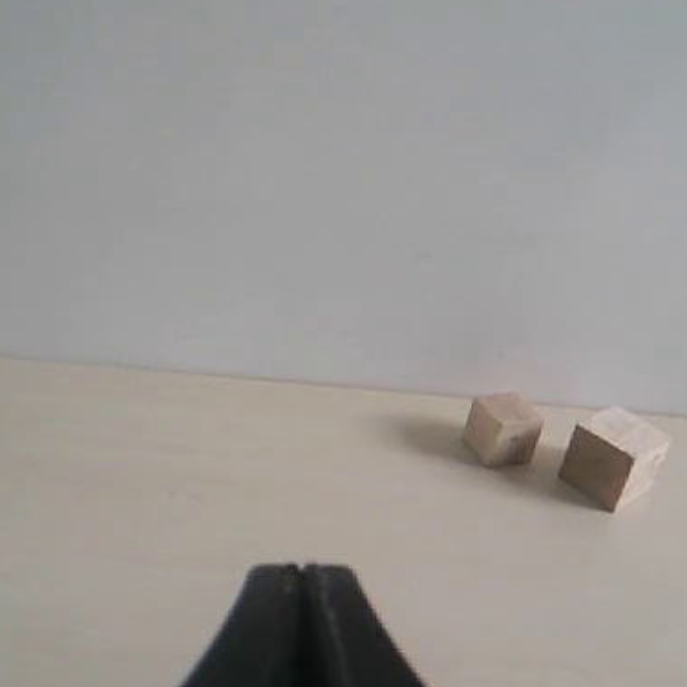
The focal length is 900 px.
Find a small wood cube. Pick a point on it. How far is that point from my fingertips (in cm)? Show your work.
Where the fingertips would meet: at (312, 632), depth: about 12.0 cm
Small wood cube: at (618, 450), depth: about 63.2 cm
Forward = object depth - fingertip depth = 63.2 - 12.0 = 51.2 cm
Right of the fingertips: about 22.1 cm
Down from the fingertips: about 0.9 cm
Straight-line distance = sqrt(forward^2 + right^2 + down^2) = sqrt(51.2^2 + 22.1^2 + 0.9^2) = 55.8 cm
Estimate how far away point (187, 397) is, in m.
0.701
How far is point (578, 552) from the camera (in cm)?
60.5
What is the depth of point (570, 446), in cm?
66.1
